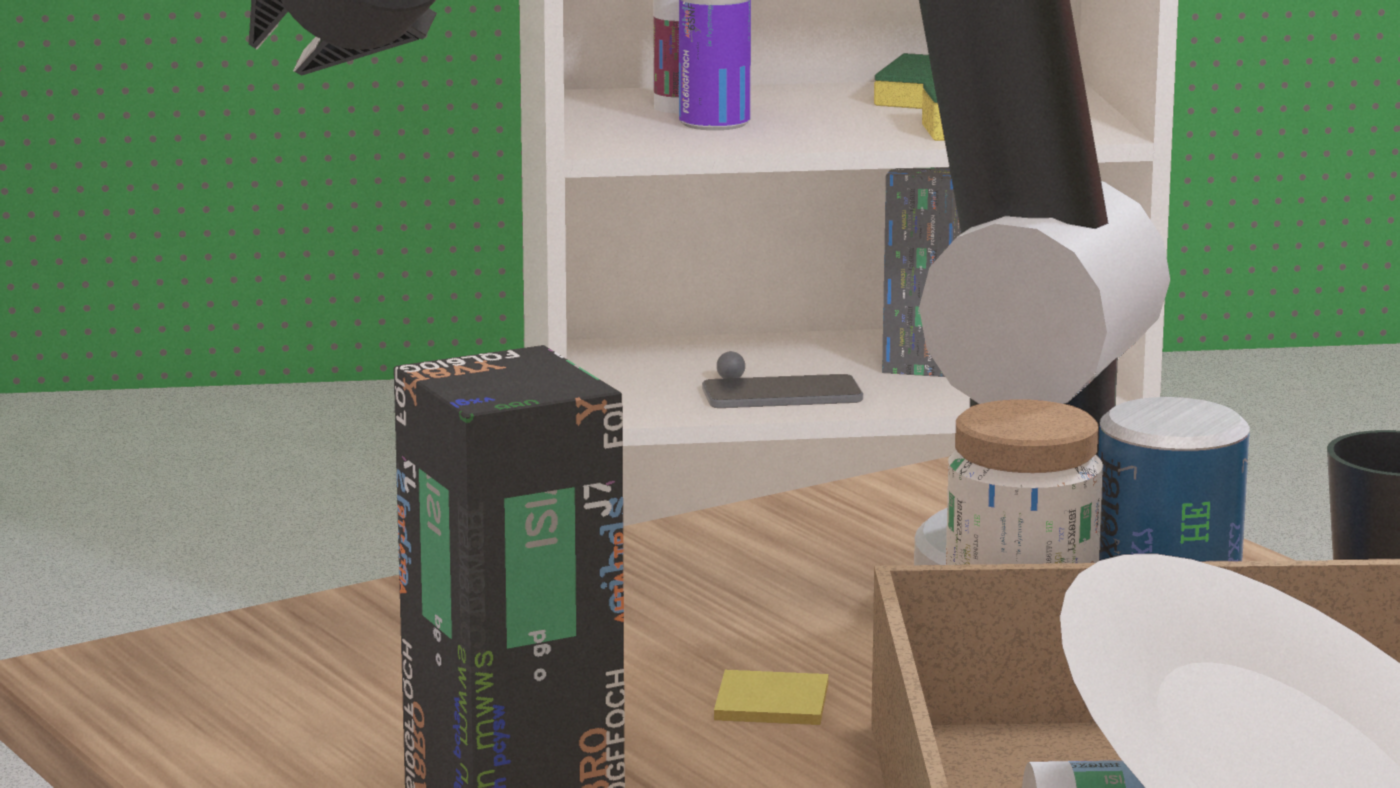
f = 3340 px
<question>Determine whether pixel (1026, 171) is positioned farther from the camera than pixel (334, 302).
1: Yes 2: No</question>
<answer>2</answer>
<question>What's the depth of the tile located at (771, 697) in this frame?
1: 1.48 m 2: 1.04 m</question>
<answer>1</answer>
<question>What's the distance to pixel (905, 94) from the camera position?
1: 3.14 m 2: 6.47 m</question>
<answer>1</answer>
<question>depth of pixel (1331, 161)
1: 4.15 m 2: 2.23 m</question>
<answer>1</answer>
